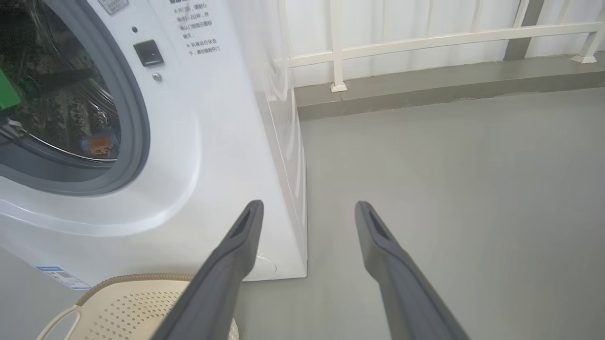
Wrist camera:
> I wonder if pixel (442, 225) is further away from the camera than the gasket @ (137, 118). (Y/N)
Y
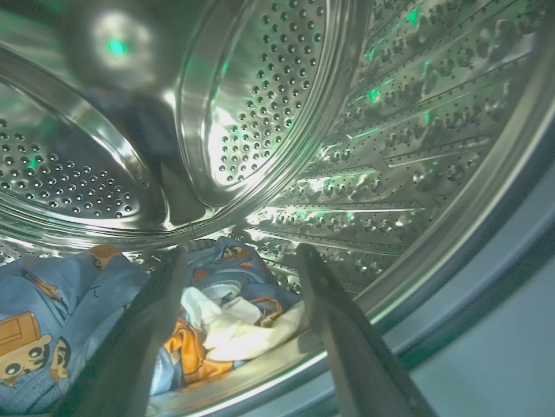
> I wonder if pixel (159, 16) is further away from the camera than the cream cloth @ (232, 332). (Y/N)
Y
